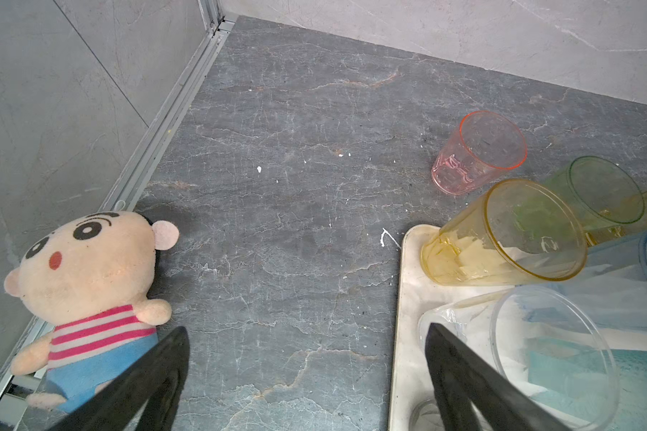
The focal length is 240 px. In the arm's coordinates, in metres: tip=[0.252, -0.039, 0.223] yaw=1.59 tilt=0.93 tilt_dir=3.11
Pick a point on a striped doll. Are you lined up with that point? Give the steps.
Striped doll: at (87, 269)
Going straight down, the gripper lands at: (297, 336)
Offset right in the image: about -0.192 m
Offset up in the image: about 0.053 m
Image right, in the arm's axes = (cos(yaw), sin(yaw)) = (cos(1.59), sin(1.59)) = (-0.019, 1.000)
Image up, in the arm's axes = (-sin(yaw), cos(yaw)) = (-1.000, -0.019)
Move = offset right * image right + offset up * image up = -0.192 * (-0.019, 1.000) + 0.053 * (-1.000, -0.019) = (-0.049, -0.193) m
New position = tip + move = (0.252, -0.039) + (-0.049, -0.193) = (0.203, -0.232) m
Length of the move = sqrt((-0.049)^2 + (-0.193)^2) = 0.199 m
Lined up (within 0.02 m)? 0.199 >= 0.02, so no
